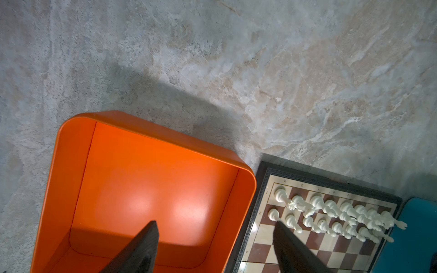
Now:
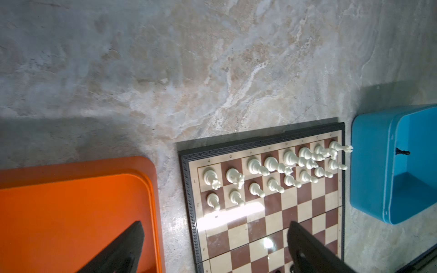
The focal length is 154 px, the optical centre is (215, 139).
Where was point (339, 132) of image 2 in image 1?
[395, 205]
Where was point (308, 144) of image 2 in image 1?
[365, 203]
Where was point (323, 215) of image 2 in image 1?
[349, 271]
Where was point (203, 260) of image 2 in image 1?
[242, 260]
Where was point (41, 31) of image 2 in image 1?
[214, 25]
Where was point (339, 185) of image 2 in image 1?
[373, 251]
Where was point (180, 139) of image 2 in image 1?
[267, 151]
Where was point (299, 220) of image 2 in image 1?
[327, 265]
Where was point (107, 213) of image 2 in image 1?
[191, 187]
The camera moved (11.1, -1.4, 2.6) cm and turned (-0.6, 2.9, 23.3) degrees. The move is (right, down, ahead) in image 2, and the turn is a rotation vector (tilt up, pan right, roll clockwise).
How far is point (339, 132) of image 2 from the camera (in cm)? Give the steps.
Match in image 1: (395, 205)
Lens distortion: small, but non-square pixels can throw off triangulation
Depth by eye ≈ 26.9 cm
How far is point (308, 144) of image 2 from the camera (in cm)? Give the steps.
Match in image 1: (365, 203)
Lens distortion: small
Without the rotation = (365, 203) rotated by (0.6, -2.9, -23.3) degrees = (362, 138)
Parallax in x = 362 - 308 = 54 px
Pixels from centre = 362 - 215 = 147 px
Depth = (focal length × move right - pixels from centre × move ahead) / parallax = (154 × 11.1 - 147 × 2.6) / 54 = (1709.4 - 382.2) / 54 = 1327.2 / 54 = 24.6 cm
